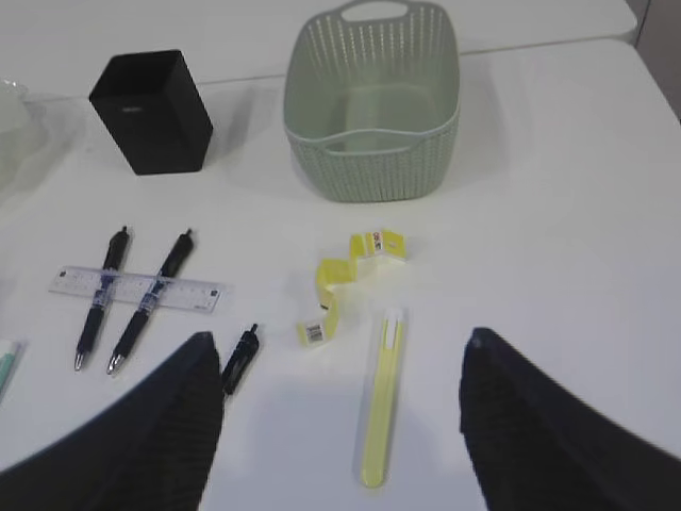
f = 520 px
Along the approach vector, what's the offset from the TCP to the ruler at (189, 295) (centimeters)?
28.6 centimeters
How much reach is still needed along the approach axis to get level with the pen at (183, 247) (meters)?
0.335 meters
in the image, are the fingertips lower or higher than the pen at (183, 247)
Lower
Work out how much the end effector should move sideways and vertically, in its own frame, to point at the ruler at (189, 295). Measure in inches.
Left by 4.7 inches; down by 6.2 inches
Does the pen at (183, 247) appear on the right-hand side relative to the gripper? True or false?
False
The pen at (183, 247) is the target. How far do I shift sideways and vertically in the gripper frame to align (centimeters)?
Left by 13.5 centimeters; down by 13.5 centimeters
